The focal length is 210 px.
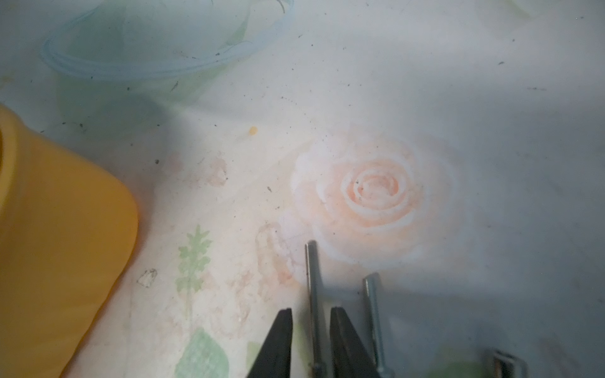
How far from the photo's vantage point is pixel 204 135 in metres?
0.152

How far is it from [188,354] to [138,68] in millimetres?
218

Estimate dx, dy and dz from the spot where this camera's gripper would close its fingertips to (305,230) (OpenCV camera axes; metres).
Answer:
(0.000, -0.032, 0.023)

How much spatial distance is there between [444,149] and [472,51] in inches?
2.68

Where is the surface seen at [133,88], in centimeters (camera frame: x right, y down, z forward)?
(-14.8, -8.6, 18.3)

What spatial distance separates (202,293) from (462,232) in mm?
140

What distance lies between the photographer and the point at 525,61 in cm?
12.4

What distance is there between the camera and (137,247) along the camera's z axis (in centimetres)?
13.5

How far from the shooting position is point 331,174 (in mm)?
126

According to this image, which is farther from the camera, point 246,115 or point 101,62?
point 101,62

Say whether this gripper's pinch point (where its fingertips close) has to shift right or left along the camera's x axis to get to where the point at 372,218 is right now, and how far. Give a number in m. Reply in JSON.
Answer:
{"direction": "right", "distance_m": 0.036}

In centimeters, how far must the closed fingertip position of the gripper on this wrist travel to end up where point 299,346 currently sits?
1.9

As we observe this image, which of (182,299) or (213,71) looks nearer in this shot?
(182,299)

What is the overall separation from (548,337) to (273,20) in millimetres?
243

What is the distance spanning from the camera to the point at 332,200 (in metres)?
0.121

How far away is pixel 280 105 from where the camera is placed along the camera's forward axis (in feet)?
0.482

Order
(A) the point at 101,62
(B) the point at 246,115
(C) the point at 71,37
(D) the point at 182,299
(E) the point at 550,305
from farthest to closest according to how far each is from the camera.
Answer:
(C) the point at 71,37, (A) the point at 101,62, (B) the point at 246,115, (D) the point at 182,299, (E) the point at 550,305

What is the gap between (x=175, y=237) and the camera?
0.434ft

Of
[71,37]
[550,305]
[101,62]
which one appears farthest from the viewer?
[71,37]

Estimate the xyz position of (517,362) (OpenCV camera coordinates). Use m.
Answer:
(0.082, 0.060, 0.081)

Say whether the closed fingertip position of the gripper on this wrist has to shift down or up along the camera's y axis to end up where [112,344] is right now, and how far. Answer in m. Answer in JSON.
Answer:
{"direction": "down", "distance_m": 0.029}

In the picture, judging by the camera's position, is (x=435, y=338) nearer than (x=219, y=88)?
Yes

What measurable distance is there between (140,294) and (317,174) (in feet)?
0.409

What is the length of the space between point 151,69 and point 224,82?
0.257ft

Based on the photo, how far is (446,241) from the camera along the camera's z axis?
10.4 cm

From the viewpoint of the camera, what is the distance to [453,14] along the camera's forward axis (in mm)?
143

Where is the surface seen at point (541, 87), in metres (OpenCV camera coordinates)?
(0.132, -0.056, 0.118)
